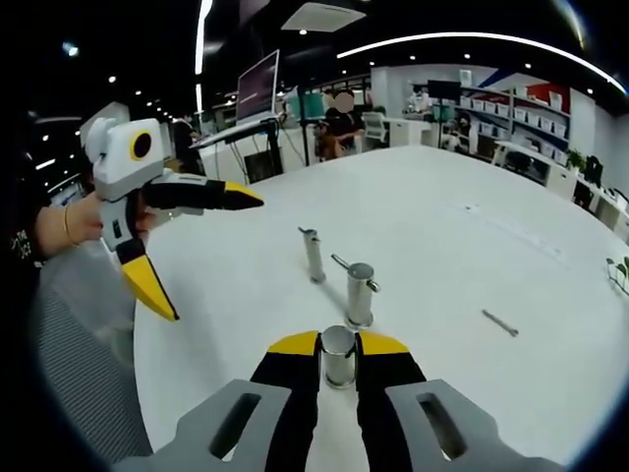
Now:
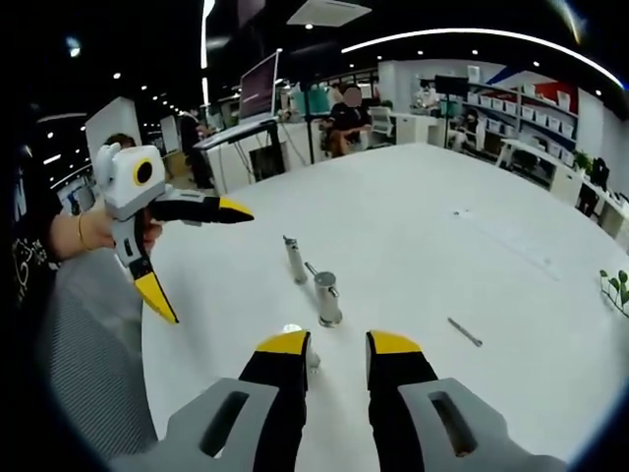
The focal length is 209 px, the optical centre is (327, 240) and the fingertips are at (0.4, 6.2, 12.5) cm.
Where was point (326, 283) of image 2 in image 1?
[362, 276]
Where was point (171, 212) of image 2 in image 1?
[169, 198]
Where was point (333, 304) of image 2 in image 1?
[366, 303]
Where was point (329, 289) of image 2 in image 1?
[367, 283]
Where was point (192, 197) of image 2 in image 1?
[193, 180]
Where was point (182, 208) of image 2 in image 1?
[181, 193]
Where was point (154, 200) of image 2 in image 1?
[150, 182]
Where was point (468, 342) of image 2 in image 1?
[503, 333]
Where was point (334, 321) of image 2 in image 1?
[364, 323]
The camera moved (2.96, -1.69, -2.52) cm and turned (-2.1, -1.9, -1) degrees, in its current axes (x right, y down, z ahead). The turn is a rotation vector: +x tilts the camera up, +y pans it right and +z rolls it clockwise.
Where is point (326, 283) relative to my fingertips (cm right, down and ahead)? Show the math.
Match in image 1: (362, 276)
Lens distortion: small
Without the rotation = (362, 276) rotated by (2.1, 1.9, 1) degrees = (368, 269)
Shift in x = 368 - 326 = 42 px
Pixels from centre = 368 - 327 = 41 px
Depth = (focal length × move right - pixels from centre × move ahead) / shift = (209 × 2.96 - 41 × (-2.52)) / 42 = (618.64 - (-103.32)) / 42 = 721.96 / 42 = 17.2 cm
Right of the camera ≈ -0.1 cm
Down from the camera ≈ 3.7 cm
From the fingertips = (right, down, depth) - fingertips = (-0.1, 3.7, 17.2) - (0.4, 6.2, 12.5) = (-0.5, -2.5, 4.7) cm
Between the fingers? no
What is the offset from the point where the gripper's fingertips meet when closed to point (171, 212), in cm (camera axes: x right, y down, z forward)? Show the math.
Match in image 1: (169, 198)
Lens distortion: too large to triangulate
Depth by eye ≈ 19.7 cm
Right of the camera ≈ -18.8 cm
Down from the camera ≈ -3.3 cm
From the fingertips = (right, down, depth) - fingertips = (-18.8, -3.3, 19.7) - (0.4, 6.2, 12.5) = (-19.2, -9.5, 7.2) cm
Between the fingers? no
